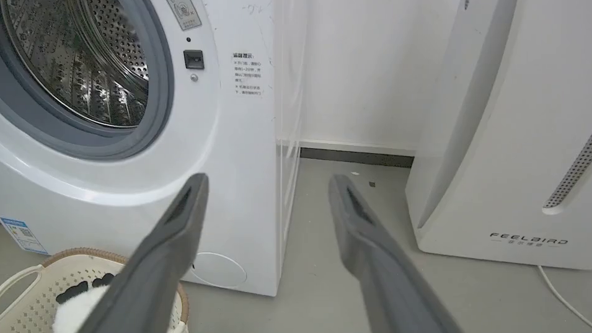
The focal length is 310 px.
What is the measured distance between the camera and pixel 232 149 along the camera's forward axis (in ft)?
1.278

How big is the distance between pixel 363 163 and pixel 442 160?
1.345ft

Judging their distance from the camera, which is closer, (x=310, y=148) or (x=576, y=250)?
(x=576, y=250)

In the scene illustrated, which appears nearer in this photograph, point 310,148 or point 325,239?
point 325,239

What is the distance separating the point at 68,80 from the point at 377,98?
749 mm

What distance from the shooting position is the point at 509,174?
21.62 inches

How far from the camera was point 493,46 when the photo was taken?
0.472m

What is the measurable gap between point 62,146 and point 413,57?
0.789 metres

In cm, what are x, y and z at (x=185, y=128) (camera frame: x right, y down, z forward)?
(-15.1, -5.3, 40.4)

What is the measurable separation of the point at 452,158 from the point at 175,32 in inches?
20.40

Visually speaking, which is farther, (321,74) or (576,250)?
(321,74)

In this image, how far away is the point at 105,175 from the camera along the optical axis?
1.572 feet

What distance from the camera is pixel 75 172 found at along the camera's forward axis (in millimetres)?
484

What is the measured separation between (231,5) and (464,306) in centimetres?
67.6

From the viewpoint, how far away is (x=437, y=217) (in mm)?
648

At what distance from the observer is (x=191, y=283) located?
2.045 ft

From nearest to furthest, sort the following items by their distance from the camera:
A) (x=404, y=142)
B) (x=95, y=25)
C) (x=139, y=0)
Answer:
1. (x=139, y=0)
2. (x=95, y=25)
3. (x=404, y=142)

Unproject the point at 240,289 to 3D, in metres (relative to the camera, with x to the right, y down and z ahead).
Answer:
(-0.110, 0.244, 0.596)

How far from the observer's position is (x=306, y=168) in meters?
1.000

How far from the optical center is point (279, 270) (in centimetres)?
58.7

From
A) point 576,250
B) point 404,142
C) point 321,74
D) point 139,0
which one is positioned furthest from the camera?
point 404,142

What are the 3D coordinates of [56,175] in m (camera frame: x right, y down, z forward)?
(-0.422, 0.015, 0.492)

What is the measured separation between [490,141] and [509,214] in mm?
181
